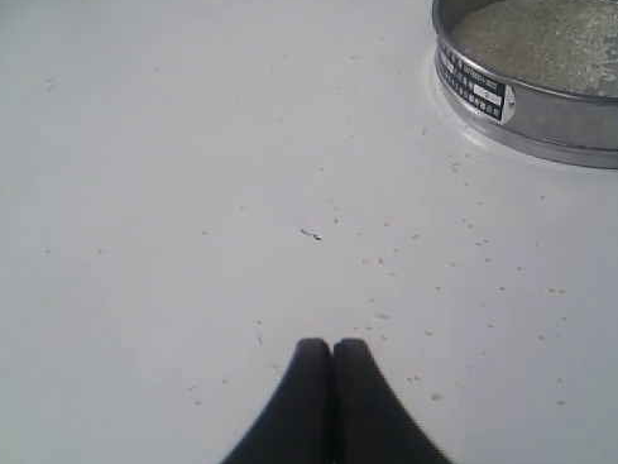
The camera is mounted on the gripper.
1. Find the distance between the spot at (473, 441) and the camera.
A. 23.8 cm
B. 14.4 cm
A. 23.8 cm
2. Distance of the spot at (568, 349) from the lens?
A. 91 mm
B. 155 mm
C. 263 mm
C. 263 mm
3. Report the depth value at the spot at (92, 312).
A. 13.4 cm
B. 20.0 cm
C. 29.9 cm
C. 29.9 cm
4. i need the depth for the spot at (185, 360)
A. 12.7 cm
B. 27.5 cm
B. 27.5 cm
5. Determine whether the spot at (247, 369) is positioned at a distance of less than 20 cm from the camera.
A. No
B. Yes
A. No
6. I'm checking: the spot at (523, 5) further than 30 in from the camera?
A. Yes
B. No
B. No
